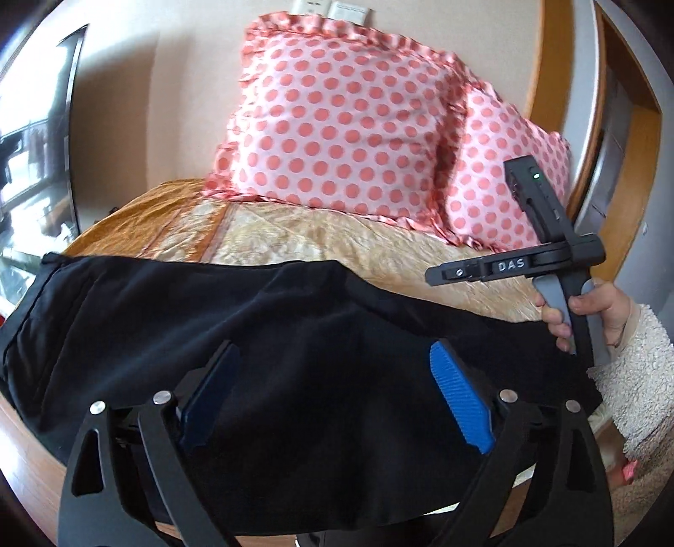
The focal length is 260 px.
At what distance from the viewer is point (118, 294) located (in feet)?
0.545

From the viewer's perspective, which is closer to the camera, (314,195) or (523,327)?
(523,327)

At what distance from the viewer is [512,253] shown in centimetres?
16.3

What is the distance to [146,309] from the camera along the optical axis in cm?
17.4

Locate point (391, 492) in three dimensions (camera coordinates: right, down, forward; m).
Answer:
(0.034, 0.135, 0.116)

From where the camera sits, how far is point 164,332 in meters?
0.166

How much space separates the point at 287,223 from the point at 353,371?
290 mm

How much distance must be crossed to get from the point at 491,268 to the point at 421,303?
0.107 meters

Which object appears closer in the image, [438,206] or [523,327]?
[523,327]

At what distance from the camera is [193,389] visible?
0.240 ft

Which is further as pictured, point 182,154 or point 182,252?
point 182,154

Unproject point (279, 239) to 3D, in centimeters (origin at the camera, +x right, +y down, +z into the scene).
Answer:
(-8.4, -5.3, 36.8)

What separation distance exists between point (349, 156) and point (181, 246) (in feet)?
1.104

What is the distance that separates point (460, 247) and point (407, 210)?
0.138m

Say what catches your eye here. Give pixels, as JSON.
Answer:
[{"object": "dark screen", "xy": [37, 160]}]

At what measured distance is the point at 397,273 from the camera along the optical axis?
0.359 m

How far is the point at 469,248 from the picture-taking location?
512mm

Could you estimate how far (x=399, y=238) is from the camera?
0.461 m
